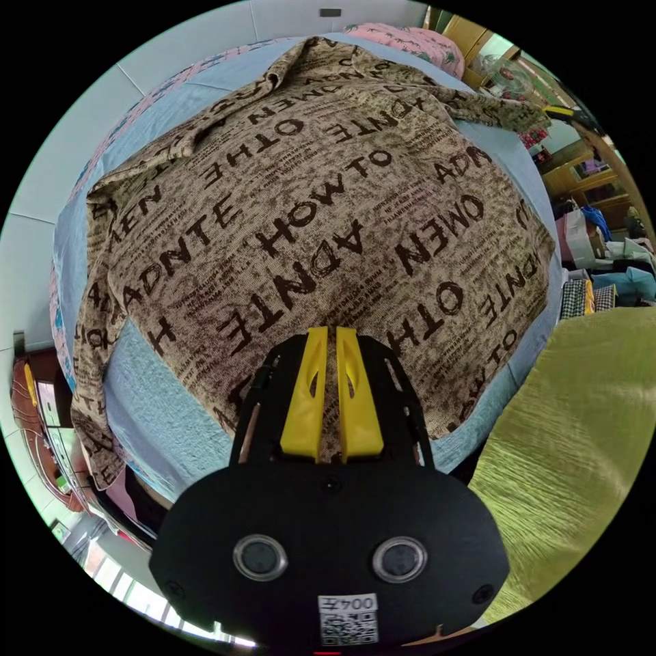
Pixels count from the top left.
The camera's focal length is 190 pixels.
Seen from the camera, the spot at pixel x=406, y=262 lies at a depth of 21.5 cm.
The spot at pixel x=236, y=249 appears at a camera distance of 20.4 cm.
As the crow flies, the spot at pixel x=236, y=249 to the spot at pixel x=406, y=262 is 20.7 cm.
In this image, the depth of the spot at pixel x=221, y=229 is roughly 19.9 cm.
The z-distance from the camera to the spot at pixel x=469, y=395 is 22.3 cm.
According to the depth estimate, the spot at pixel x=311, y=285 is 21.3 cm from the camera.
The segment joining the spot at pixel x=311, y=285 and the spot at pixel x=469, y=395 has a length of 26.2 cm.
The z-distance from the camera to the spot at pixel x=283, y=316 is 21.5 cm.
